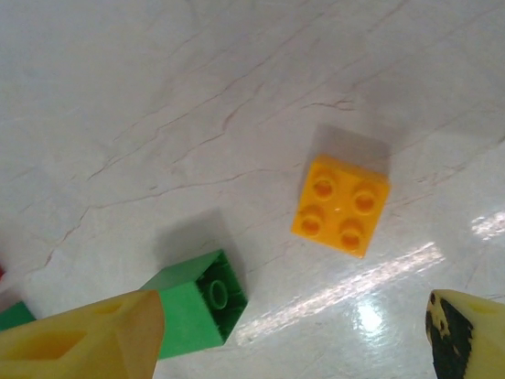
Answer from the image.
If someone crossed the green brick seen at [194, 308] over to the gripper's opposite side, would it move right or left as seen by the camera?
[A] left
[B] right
[B]
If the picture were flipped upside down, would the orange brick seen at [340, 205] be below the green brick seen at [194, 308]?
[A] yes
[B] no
[A]
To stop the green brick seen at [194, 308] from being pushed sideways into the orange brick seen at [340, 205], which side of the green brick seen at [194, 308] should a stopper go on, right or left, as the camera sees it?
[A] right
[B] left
[A]
